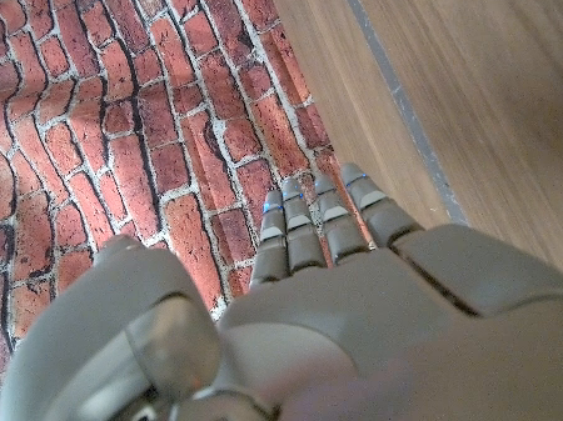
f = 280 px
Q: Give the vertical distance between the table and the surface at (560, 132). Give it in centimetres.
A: Its height is 0.0 cm.
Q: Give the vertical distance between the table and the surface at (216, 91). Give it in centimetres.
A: It's 16.6 cm up.
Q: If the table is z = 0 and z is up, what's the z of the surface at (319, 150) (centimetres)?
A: It's 2.2 cm up.
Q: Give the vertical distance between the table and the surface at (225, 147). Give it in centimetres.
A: It's 18.0 cm up.
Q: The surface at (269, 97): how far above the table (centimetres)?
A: It's 7.1 cm up.
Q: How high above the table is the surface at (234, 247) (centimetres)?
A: Its height is 21.5 cm.
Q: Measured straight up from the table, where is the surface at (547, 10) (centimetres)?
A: It's 0.0 cm up.
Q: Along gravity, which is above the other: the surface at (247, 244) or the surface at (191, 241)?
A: It's the surface at (191, 241).
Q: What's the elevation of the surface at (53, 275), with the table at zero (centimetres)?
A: It's 56.1 cm up.
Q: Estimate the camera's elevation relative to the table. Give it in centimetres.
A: It's 12.2 cm up.
